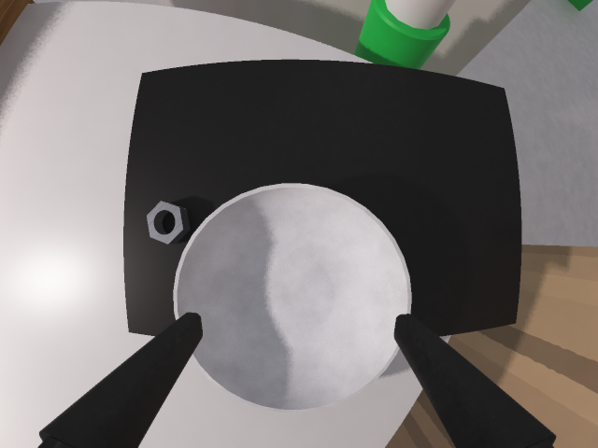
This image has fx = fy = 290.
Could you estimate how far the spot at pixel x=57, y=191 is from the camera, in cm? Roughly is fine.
24 centimetres
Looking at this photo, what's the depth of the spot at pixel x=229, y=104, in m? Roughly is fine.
0.25 metres
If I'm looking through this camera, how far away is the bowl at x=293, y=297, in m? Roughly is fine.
0.24 metres
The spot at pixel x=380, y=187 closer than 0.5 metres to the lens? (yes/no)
Yes
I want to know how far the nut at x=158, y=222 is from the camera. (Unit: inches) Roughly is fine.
9 inches
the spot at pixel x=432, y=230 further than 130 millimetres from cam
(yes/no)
Yes
